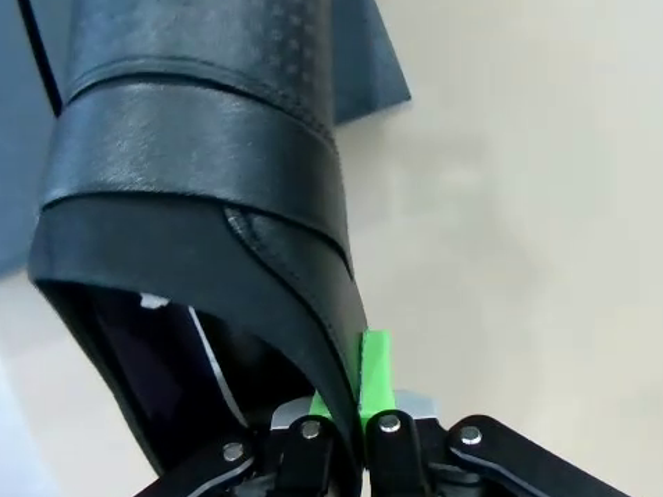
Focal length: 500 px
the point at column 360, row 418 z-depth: 11 cm.
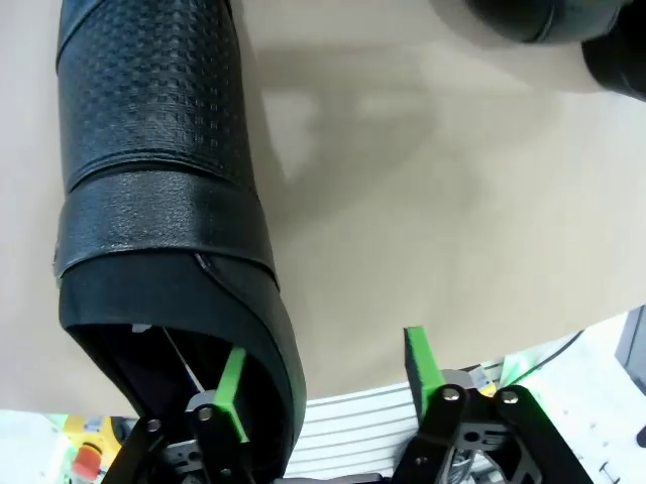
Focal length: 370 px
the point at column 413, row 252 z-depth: 20 cm.
